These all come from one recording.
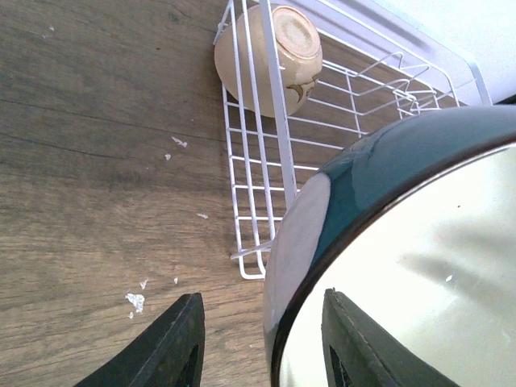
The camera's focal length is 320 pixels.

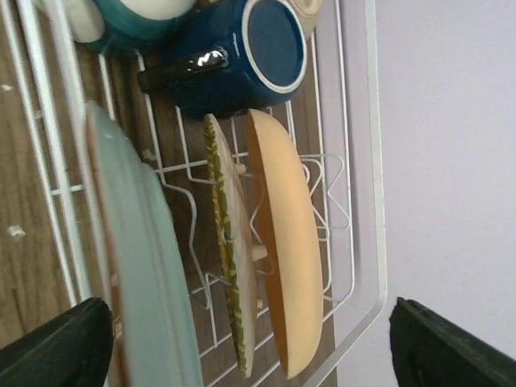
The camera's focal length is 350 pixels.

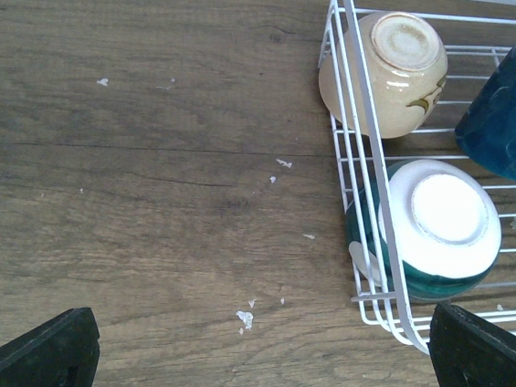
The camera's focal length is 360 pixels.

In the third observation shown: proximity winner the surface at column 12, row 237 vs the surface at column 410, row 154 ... surface at column 12, row 237
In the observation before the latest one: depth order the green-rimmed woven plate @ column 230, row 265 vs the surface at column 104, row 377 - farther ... green-rimmed woven plate @ column 230, row 265
